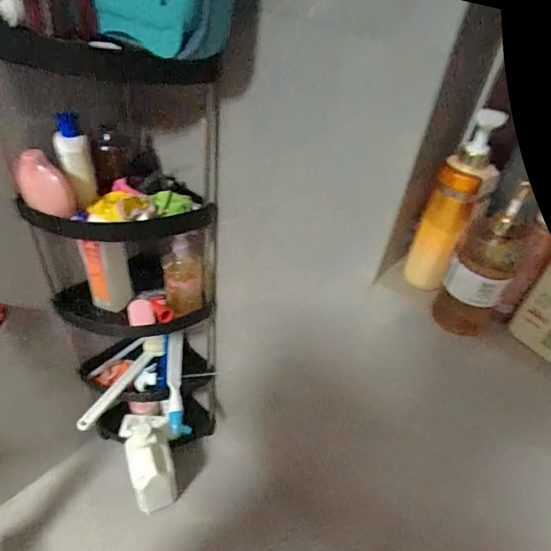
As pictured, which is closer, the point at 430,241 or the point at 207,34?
the point at 207,34

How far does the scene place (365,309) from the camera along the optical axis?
1.02m

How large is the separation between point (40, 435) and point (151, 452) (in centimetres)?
29.8

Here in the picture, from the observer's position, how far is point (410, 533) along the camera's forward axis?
1.07m

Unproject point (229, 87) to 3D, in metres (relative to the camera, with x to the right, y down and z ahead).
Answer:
(-0.075, -0.306, 0.668)

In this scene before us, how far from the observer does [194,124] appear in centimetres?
75.7

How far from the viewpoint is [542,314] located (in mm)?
518

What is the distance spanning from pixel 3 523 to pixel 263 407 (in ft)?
2.57

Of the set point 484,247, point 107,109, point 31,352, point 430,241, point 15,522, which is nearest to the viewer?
point 484,247

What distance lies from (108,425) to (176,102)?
3.340 feet

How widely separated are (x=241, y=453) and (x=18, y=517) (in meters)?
0.64

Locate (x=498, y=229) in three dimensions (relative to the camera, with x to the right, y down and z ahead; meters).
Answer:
(0.255, -0.053, 0.472)

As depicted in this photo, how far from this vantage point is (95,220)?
0.69 m

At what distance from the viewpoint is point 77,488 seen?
3.973ft

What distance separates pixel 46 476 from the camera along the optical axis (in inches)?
47.52

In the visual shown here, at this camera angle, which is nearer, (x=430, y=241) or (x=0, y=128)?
(x=430, y=241)

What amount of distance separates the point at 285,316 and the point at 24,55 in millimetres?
753

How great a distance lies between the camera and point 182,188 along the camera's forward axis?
0.86 m

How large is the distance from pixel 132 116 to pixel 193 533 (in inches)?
44.14

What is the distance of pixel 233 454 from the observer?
4.133 ft

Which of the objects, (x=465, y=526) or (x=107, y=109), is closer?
(x=107, y=109)

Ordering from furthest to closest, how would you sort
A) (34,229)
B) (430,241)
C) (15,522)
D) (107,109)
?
1. (15,522)
2. (34,229)
3. (107,109)
4. (430,241)

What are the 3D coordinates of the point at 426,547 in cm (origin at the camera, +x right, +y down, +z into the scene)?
(38.4, 69.3, 104.7)
